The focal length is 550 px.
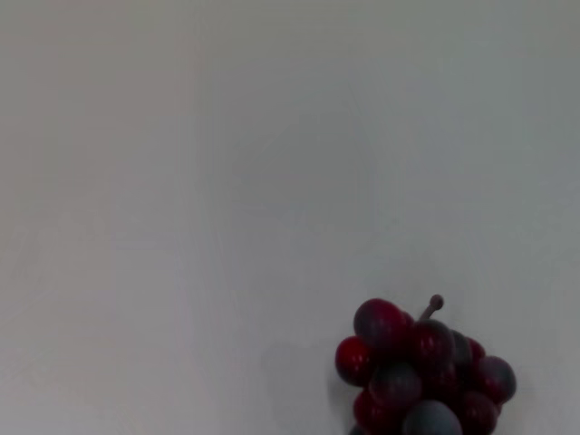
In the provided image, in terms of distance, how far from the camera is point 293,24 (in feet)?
1.199

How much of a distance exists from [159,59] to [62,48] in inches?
2.59

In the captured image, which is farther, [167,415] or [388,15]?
[388,15]

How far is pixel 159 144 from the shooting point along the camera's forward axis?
0.335 meters

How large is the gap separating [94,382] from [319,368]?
110 millimetres

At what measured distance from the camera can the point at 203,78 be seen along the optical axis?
35.3cm

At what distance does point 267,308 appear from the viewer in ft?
0.948

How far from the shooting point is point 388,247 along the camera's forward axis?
0.300 m

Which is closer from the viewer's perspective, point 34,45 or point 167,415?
point 167,415

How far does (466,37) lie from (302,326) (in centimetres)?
21.5

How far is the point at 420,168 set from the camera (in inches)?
12.60

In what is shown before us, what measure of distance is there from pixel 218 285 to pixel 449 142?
0.517 ft

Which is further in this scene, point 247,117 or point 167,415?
point 247,117

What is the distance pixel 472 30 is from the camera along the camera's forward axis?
359 millimetres

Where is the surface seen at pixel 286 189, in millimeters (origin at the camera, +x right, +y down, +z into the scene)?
(2, -17, 318)

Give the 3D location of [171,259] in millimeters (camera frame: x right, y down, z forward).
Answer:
(-62, 22, 303)

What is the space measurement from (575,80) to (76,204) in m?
0.308

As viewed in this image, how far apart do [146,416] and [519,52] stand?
0.999ft

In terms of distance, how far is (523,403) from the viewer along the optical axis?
26.2cm

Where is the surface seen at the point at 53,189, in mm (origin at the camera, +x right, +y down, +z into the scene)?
(-134, -18, 325)

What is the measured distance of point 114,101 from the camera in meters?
0.349
